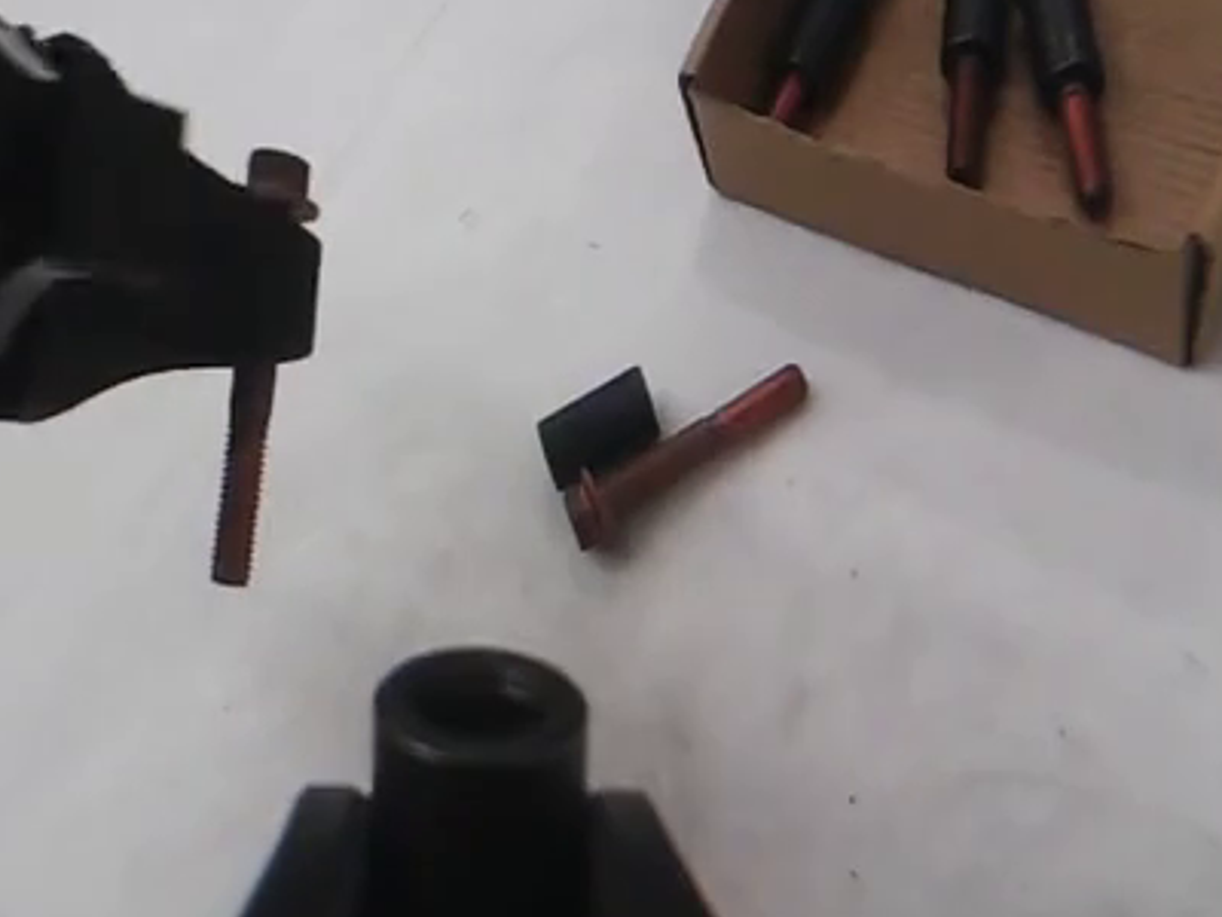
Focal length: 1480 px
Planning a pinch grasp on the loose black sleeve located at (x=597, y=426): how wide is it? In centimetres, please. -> 1.9cm.
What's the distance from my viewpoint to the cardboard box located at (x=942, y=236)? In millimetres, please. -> 356mm.
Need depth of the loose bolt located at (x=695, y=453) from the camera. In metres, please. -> 0.369m.
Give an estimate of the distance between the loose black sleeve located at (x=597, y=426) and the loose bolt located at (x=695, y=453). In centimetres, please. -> 2.5cm.
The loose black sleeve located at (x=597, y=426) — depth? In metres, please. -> 0.371m.
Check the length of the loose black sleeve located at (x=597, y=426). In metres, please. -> 0.031m.
